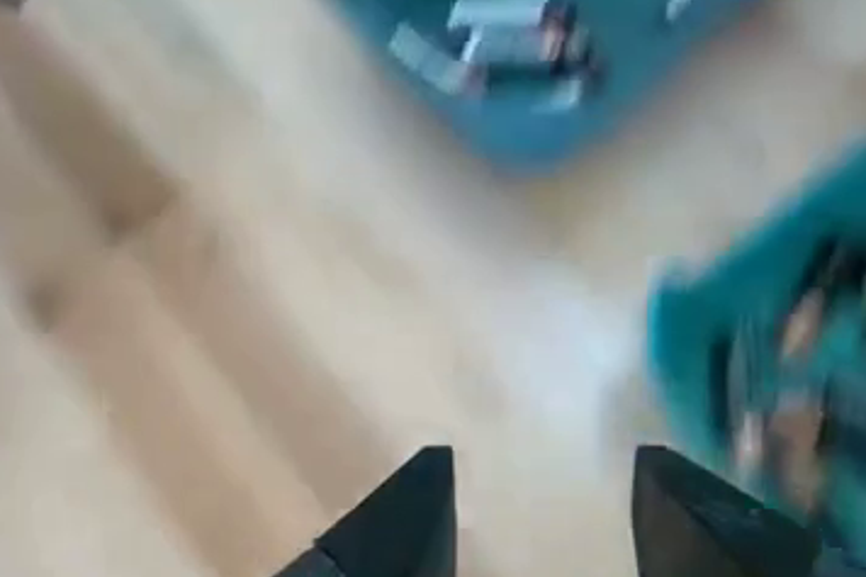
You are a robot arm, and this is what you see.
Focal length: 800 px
### If only the right half of the picture were blacked out, would the blue bin at column 580, row 83 be mostly blacked out too?
a. yes
b. no
a.

### Should someone behind the camera, looking the same way, grab the blue bin at column 580, row 83 with their left or right hand to avoid reaching across their body?
a. right
b. left
a.

